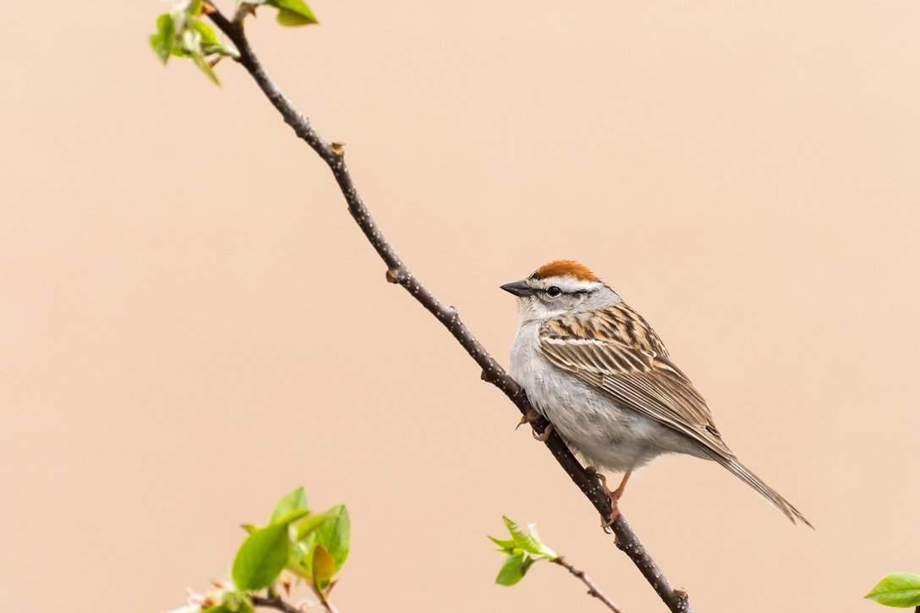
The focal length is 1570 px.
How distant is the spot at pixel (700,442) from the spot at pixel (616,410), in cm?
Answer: I'd say 3.1 cm.
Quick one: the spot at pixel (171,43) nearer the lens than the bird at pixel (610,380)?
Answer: Yes.
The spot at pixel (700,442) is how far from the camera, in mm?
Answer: Depth: 475 mm.
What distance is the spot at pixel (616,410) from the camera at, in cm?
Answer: Approximately 49.1 cm.
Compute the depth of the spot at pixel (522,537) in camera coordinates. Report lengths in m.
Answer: I'd estimate 0.332 m.
